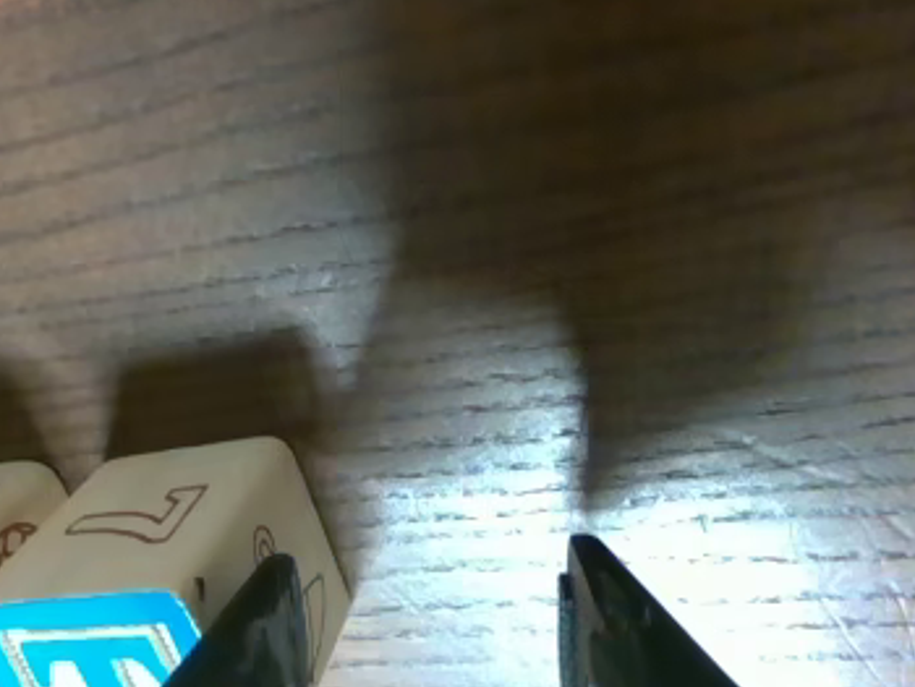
How far is the wooden cube near (87, 617) laterally from where the fingertips are? Round it. Don't use digits.
Answer: Left three centimetres.
